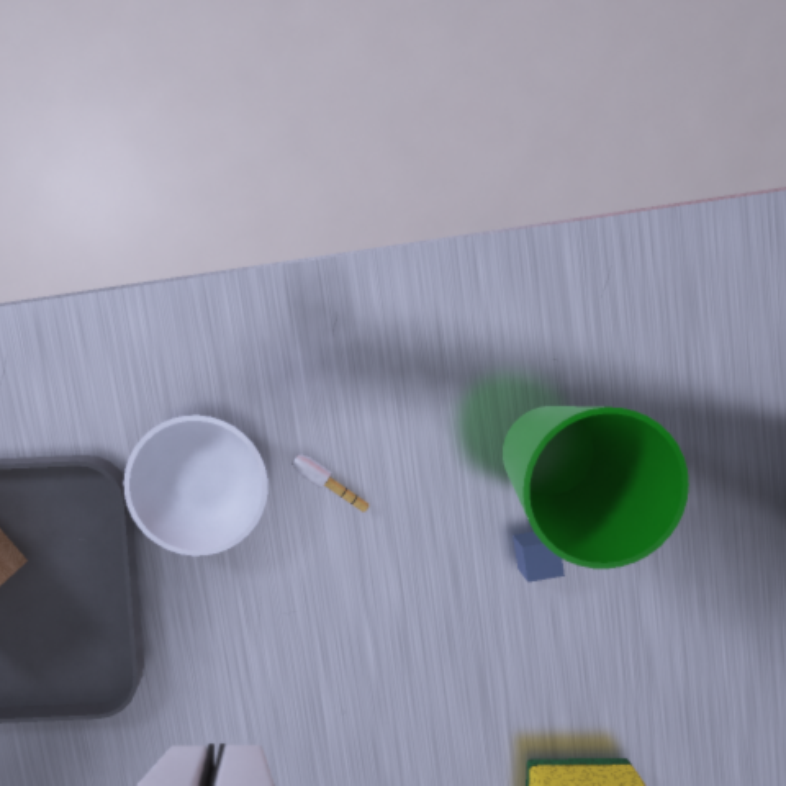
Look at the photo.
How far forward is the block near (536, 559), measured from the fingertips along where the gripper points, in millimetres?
282mm

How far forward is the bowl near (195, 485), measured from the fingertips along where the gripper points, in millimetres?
298mm

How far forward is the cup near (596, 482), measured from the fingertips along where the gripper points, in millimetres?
285mm

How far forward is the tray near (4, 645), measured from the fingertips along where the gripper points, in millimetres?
304mm

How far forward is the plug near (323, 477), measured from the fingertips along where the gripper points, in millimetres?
290mm

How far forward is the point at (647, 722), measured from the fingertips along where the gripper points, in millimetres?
309mm

